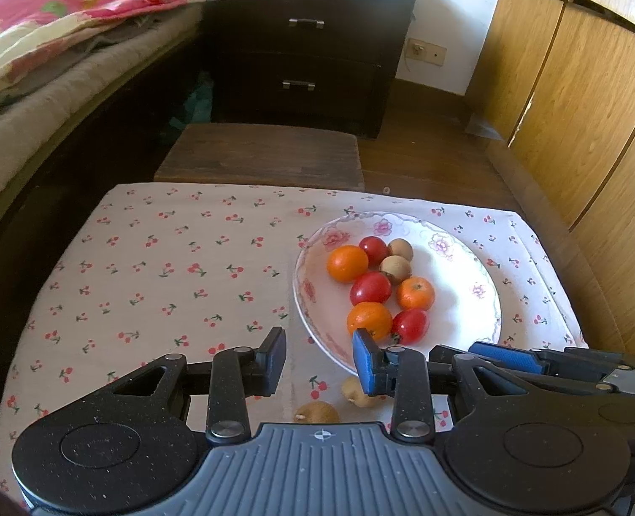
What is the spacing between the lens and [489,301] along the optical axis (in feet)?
0.85

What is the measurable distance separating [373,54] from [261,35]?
320 mm

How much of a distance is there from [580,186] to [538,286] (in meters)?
0.56

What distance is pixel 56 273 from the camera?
24.6cm

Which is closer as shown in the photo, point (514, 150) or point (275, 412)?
point (275, 412)

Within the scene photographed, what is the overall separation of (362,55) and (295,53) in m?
0.19

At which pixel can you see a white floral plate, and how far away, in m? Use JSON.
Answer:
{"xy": [462, 273], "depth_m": 0.292}

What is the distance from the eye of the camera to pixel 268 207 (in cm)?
35.1

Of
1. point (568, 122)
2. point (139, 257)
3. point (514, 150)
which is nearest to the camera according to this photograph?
point (139, 257)

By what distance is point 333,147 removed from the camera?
1.479ft

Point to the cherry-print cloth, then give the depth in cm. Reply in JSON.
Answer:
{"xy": [163, 265], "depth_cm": 28.1}

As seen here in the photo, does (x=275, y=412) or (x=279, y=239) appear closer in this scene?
(x=275, y=412)

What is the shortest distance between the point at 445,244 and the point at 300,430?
28.6 centimetres

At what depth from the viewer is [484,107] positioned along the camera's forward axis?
1.05m

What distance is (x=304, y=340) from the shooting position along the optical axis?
0.25 m

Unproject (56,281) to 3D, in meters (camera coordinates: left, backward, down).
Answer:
(0.266, -0.240, 0.022)

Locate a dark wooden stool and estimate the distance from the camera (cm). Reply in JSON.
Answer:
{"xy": [260, 155], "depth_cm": 41.7}

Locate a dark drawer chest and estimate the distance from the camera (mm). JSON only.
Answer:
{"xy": [306, 53], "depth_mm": 760}

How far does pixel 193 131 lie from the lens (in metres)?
0.44

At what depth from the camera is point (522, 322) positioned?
11.05 inches

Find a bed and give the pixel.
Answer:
(49,62)

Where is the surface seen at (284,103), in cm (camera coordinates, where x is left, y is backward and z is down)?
(10.1, -87.7, -47.0)
